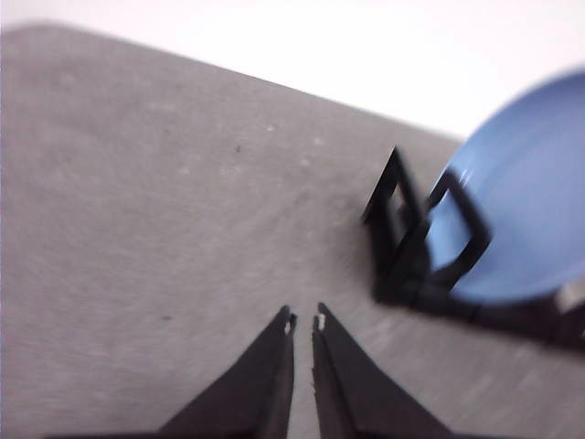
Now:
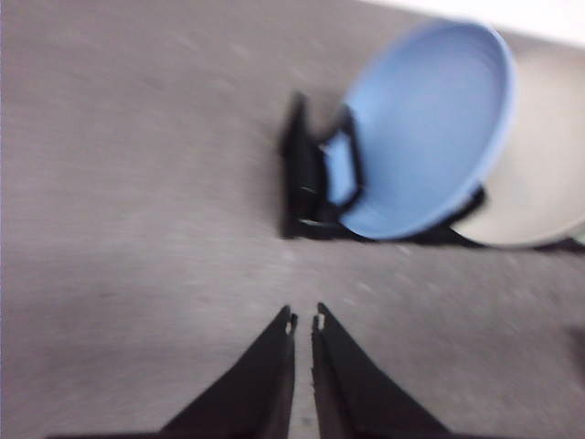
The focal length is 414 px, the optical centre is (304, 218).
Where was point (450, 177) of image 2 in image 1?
out of view
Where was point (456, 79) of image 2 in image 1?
out of view
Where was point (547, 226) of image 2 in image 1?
out of view
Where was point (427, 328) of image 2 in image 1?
out of view
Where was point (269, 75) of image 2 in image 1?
[348, 162]
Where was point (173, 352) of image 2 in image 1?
hidden
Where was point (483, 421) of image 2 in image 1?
out of view
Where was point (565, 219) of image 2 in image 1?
out of view
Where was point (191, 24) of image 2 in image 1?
[274, 118]
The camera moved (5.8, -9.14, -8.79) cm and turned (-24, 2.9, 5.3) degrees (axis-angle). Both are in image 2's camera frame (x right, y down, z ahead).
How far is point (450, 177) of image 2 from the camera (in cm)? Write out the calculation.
In image 1: out of view, so can't triangulate
Depth ≈ 31.7 cm
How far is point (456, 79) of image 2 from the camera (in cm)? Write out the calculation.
In image 1: out of view, so can't triangulate
Depth ≈ 36.1 cm
